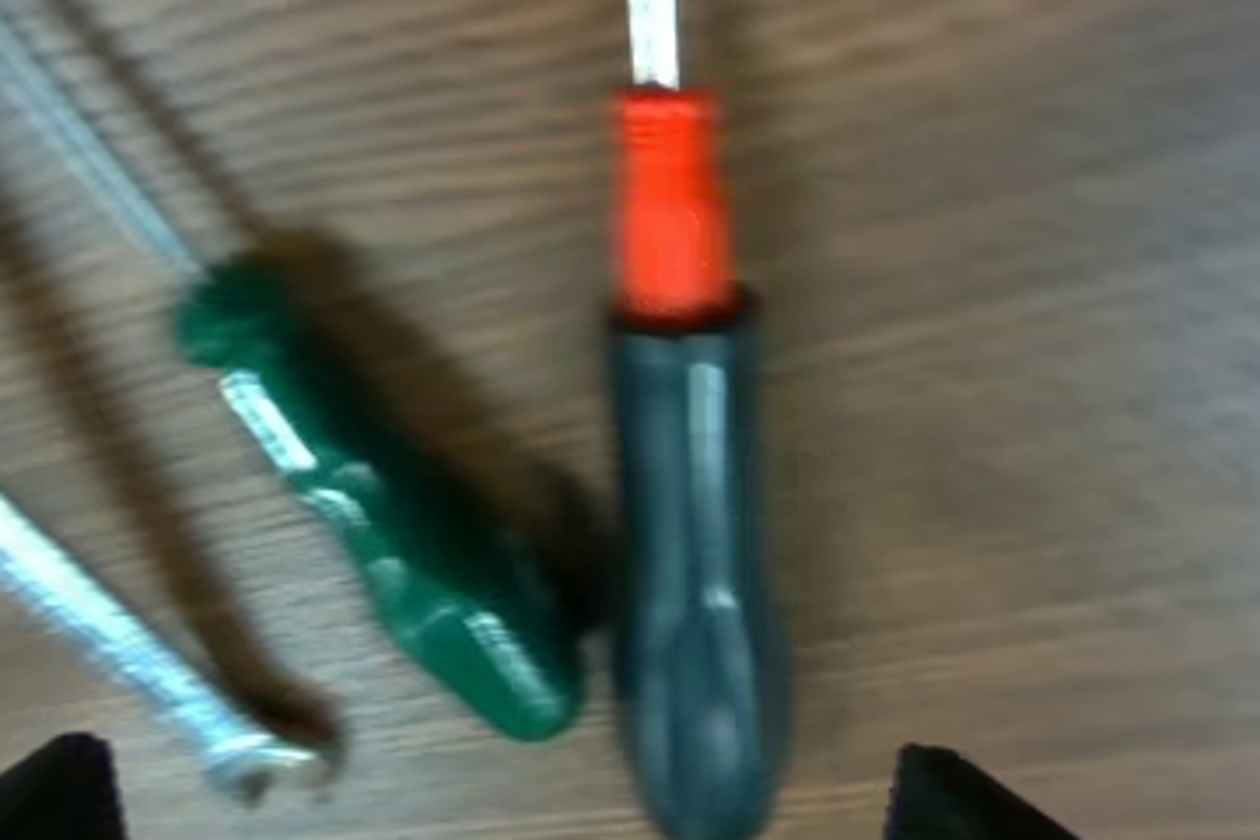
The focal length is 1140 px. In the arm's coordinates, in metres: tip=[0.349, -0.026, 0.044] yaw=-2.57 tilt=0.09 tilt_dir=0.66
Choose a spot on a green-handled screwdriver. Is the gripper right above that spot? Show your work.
Green-handled screwdriver: at (467, 603)
Where the gripper would land: (543, 463)
Offset right in the picture ~ -0.008 m
Offset up in the picture ~ -0.012 m
Picture right, in the arm's axes = (cos(yaw), sin(yaw)) = (cos(-2.57), sin(-2.57)) = (-0.841, -0.541)
Picture up, in the arm's axes = (-sin(yaw), cos(yaw)) = (0.541, -0.841)
Move = offset right * picture right + offset up * picture up = -0.008 * (-0.841, -0.541) + (-0.012) * (0.541, -0.841) = (0.000, 0.014) m
Target = tip + move = (0.349, -0.026) + (0.000, 0.014) = (0.349, -0.012) m
Distance to move = sqrt(0.000**2 + 0.014**2) = 0.014 m
Lined up (within 0.02 m)? 0.014 < 0.02, so yes
